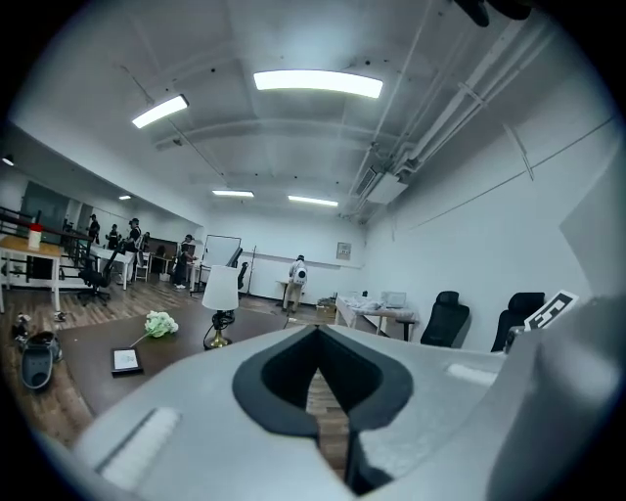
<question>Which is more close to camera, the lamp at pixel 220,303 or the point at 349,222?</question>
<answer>The lamp at pixel 220,303</answer>
